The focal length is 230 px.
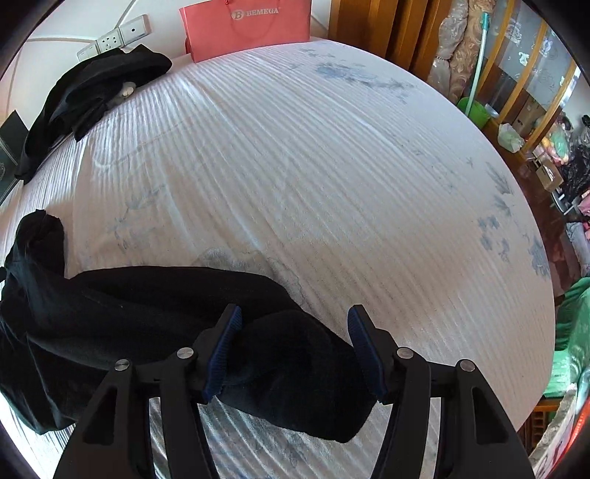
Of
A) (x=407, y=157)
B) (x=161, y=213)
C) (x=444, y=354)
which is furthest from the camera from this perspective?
(x=407, y=157)

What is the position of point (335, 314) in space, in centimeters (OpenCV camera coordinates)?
(2.8, 4.3, 14.1)

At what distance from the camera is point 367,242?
162 mm

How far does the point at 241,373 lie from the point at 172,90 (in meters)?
0.406

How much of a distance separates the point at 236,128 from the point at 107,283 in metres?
0.195

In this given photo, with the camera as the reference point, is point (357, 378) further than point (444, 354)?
No

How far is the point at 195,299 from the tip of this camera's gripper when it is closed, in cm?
6.3

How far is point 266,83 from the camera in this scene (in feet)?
0.851

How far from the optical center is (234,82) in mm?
264

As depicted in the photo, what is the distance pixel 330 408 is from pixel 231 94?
34.4cm

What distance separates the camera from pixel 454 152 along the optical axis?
21.4 cm

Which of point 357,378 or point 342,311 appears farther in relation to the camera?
point 342,311

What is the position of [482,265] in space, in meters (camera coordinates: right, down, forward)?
(0.174, 0.016, 0.154)

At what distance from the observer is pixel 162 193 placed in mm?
177

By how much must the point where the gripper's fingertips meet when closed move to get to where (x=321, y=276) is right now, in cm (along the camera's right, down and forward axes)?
(1.8, -1.8, 2.2)

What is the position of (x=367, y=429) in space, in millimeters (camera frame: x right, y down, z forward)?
(49, 119, 107)

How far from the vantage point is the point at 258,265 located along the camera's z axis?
0.152 metres

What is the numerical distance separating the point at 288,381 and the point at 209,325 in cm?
5.8

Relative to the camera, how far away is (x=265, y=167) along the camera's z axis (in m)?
0.189

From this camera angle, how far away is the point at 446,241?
0.536ft

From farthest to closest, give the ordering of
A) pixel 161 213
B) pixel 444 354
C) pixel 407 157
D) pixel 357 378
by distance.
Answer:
1. pixel 407 157
2. pixel 161 213
3. pixel 444 354
4. pixel 357 378

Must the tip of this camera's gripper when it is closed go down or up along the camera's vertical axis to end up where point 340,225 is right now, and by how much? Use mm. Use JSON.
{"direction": "up", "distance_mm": 54}

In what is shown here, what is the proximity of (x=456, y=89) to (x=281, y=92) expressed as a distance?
45.57 inches

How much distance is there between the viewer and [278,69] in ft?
0.933

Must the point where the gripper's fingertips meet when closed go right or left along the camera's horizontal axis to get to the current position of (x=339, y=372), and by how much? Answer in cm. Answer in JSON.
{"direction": "right", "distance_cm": 2.2}

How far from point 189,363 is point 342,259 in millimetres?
119

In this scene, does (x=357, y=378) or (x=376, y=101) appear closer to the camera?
(x=357, y=378)
